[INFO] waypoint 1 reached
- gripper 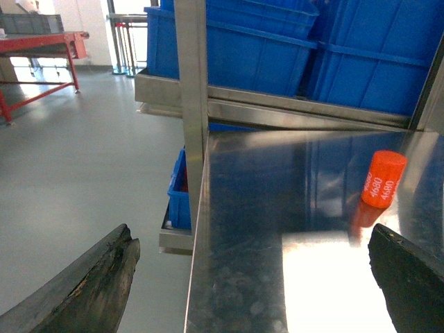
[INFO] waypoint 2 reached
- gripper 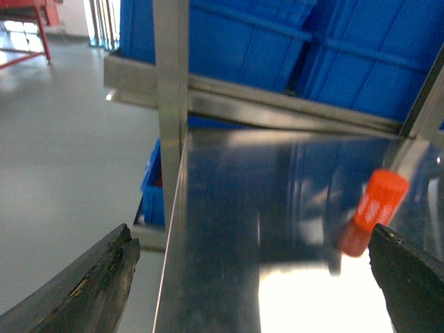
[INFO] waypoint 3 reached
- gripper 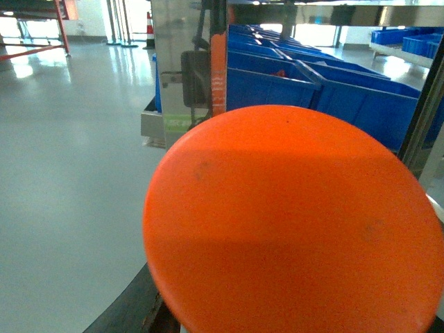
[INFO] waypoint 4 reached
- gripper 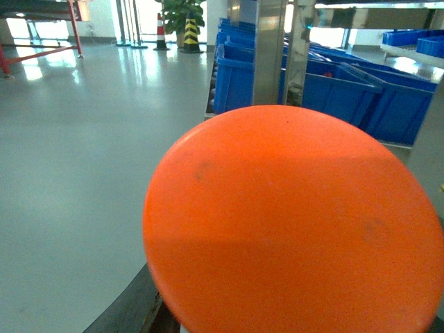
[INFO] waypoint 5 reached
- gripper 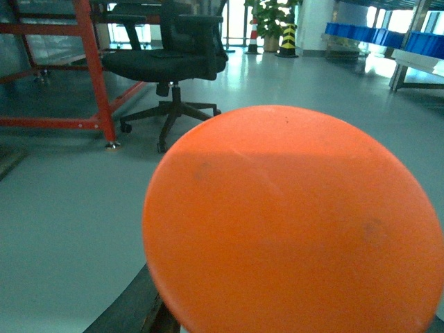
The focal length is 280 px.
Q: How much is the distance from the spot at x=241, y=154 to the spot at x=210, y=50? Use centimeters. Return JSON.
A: {"estimate_cm": 133.1}
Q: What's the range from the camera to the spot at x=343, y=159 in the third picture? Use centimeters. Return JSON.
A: {"estimate_cm": 7.2}
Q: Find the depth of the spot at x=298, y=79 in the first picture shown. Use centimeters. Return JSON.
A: {"estimate_cm": 81.0}
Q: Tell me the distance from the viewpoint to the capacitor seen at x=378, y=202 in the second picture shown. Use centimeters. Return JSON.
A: {"estimate_cm": 38.6}
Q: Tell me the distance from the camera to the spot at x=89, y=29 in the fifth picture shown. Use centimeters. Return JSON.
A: {"estimate_cm": 118.3}
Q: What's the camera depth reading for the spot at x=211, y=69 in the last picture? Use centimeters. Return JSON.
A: {"estimate_cm": 133.8}
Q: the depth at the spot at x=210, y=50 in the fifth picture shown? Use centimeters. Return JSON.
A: {"estimate_cm": 128.2}
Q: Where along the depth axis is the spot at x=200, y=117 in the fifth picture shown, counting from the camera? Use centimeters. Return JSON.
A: {"estimate_cm": 159.3}
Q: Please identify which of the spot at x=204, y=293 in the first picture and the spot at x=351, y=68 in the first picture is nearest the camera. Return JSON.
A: {"estimate": "spot at x=204, y=293 in the first picture"}
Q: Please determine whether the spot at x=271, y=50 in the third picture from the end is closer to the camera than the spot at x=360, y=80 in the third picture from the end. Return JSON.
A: {"estimate": false}
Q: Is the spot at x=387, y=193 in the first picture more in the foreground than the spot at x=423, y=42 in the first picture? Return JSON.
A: {"estimate": true}
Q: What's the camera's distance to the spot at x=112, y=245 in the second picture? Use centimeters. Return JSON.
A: {"estimate_cm": 8.4}
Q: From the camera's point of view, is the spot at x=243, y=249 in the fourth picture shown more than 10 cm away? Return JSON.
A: {"estimate": false}
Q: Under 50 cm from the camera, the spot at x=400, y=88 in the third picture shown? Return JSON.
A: {"estimate": false}
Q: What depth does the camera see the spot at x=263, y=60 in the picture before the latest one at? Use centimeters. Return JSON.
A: {"estimate_cm": 66.4}
